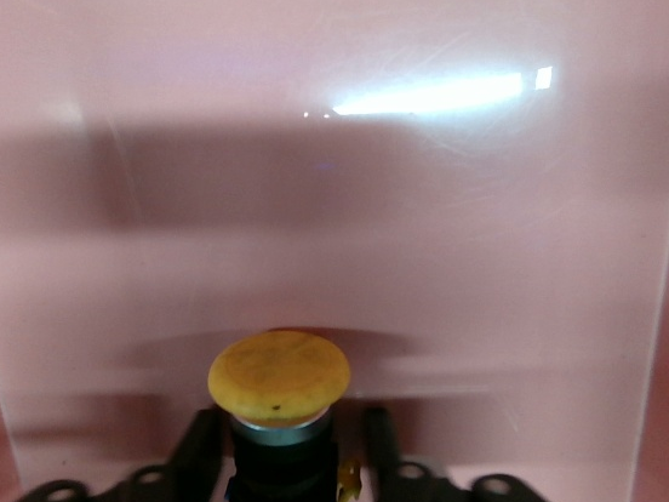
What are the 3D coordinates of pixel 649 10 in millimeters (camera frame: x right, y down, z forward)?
(79, -60, 121)

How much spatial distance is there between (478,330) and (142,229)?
0.106m

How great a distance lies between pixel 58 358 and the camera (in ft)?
0.491

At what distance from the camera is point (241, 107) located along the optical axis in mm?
130

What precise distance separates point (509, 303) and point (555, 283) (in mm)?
14

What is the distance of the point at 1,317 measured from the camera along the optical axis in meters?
0.147

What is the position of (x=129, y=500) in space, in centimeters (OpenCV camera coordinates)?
(-4.8, 5.9, 10.6)

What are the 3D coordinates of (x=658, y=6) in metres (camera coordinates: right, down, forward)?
(0.081, -0.061, 0.121)

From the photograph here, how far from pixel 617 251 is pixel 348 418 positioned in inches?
3.79

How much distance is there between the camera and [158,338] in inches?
5.80

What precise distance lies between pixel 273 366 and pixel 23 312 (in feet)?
0.277

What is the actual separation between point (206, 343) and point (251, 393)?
0.109ft

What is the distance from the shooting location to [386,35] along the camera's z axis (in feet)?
0.408

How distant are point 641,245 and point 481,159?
53mm

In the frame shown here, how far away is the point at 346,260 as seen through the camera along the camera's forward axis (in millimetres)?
139

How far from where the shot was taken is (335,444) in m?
0.145

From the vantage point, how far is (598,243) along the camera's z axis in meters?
0.136

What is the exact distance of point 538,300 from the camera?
0.461 feet
